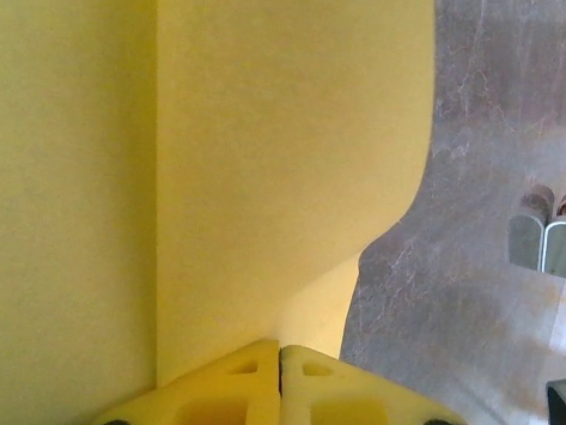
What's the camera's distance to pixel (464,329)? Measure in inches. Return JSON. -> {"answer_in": 8.7}
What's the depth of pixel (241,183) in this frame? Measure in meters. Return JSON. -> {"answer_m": 0.078}
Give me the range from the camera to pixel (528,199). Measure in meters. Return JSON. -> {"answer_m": 0.275}
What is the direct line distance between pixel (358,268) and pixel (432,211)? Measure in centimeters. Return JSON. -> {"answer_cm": 4.7}
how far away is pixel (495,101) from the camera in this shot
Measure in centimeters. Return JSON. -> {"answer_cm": 18.3}
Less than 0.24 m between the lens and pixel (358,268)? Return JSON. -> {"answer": true}
